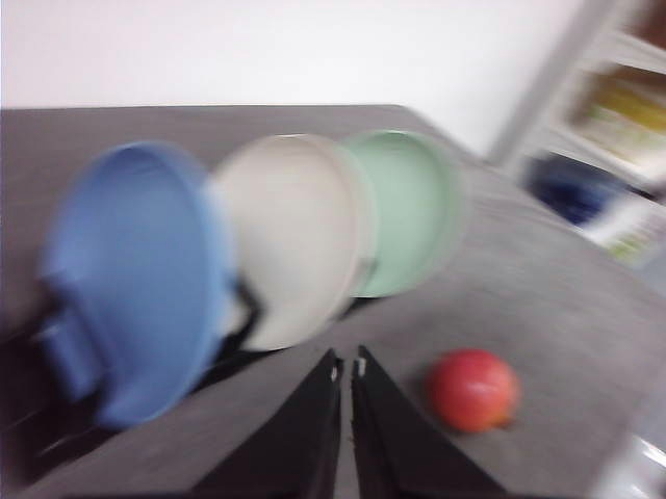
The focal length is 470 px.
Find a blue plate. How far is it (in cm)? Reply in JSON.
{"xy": [137, 265], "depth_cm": 38.3}
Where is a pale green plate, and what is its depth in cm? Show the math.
Location: (414, 182)
Opposite edges: (402, 132), (414, 285)
Size in pixels = √((414 - 402)² + (285 - 132)²) = 153 px
Actual size ≈ 18.7 cm
Depth = focal length · actual size / size in pixels = 470 · 18.7 / 153 = 57.4 cm
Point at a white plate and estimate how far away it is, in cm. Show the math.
Location: (295, 194)
Opposite edges: (280, 137), (318, 330)
Size in pixels = √((318 - 280)² + (330 - 137)²) = 197 px
Actual size ≈ 19.2 cm
Depth = focal length · actual size / size in pixels = 470 · 19.2 / 197 = 45.8 cm
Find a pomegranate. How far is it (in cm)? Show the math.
Location: (475, 387)
Opposite edges: (475, 349), (475, 431)
Size in pixels = 431 - 349 = 82 px
Actual size ≈ 7.7 cm
Depth = focal length · actual size / size in pixels = 470 · 7.7 / 82 = 44.1 cm
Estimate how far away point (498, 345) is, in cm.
60.2
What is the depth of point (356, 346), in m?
0.524
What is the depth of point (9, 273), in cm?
44.7
